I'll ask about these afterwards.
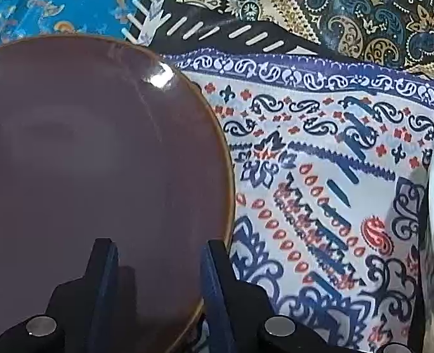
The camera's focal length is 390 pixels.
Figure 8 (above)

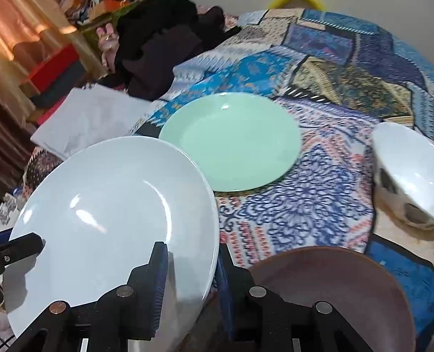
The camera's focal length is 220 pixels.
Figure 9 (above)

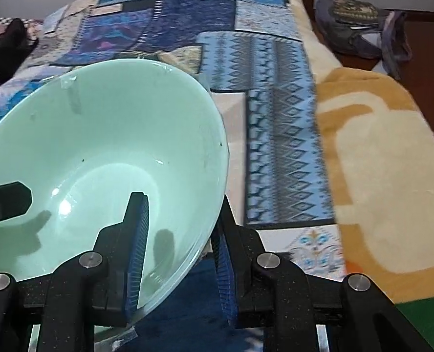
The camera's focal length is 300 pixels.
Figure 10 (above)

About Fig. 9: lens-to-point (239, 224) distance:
0.204 m
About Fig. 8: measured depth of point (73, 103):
0.162 m
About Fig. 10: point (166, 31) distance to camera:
0.542 m
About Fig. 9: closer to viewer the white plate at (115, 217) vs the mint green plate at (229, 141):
the white plate
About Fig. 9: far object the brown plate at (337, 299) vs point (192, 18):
point (192, 18)
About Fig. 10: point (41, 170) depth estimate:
0.150 m
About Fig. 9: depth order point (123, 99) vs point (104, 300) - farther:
point (123, 99)
